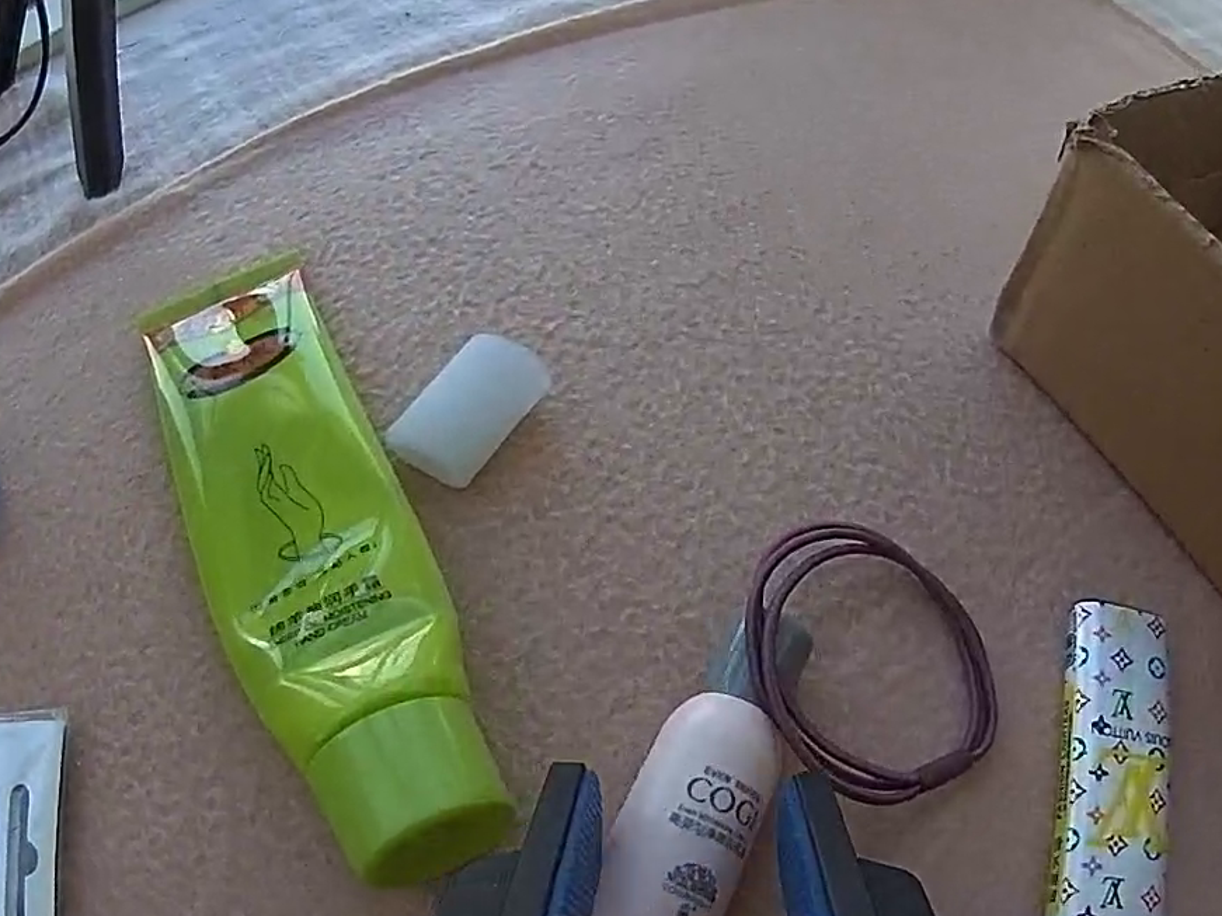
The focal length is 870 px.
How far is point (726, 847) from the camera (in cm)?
12.0
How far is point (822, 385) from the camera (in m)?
0.185
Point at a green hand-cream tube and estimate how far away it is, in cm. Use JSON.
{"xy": [306, 564], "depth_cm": 14.2}
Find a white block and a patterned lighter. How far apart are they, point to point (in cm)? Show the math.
White block: at (466, 408), depth ≈ 16.2 cm
Patterned lighter: at (1110, 801), depth ≈ 13.5 cm
Gap across the image ≈ 13.7 cm
Depth gap = 16.2 - 13.5 = 2.7 cm
Total distance = √(gap across the image² + depth gap²) = √(13.7² + 2.7²) = 14.0 cm
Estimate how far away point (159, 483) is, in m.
0.162
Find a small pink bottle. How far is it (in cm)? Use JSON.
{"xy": [683, 869], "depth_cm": 11.6}
